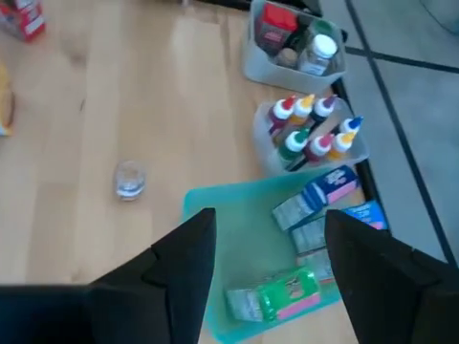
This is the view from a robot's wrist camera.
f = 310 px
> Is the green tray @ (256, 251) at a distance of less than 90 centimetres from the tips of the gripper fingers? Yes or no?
Yes.
